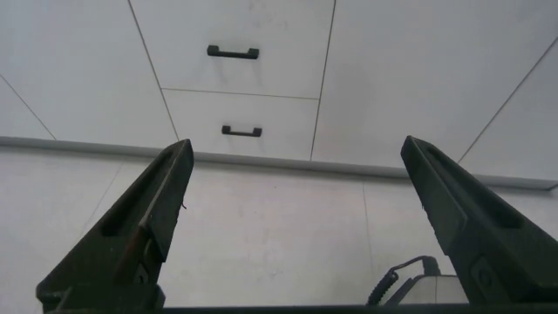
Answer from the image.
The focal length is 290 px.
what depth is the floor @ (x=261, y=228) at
783mm
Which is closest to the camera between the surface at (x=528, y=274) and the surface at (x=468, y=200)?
the surface at (x=528, y=274)
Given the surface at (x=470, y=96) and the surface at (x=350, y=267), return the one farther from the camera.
the surface at (x=350, y=267)
